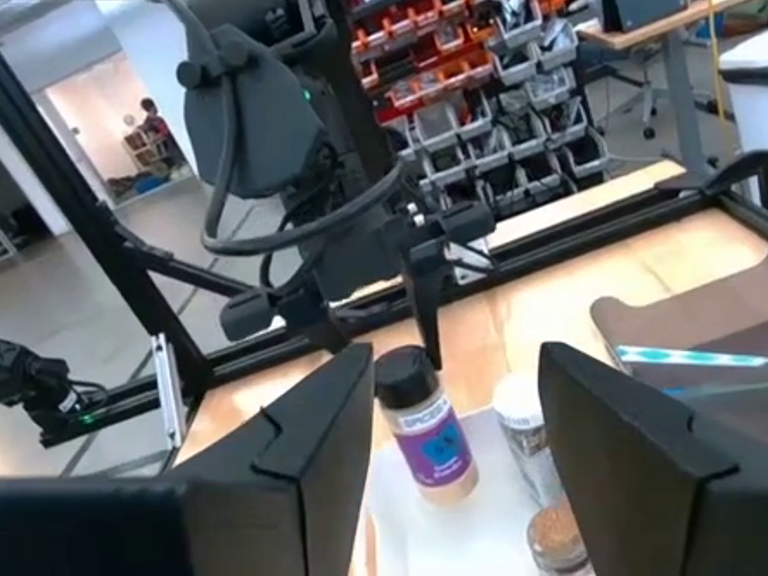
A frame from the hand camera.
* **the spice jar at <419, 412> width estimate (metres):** 0.04
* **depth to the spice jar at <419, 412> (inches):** 14
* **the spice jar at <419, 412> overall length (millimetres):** 115
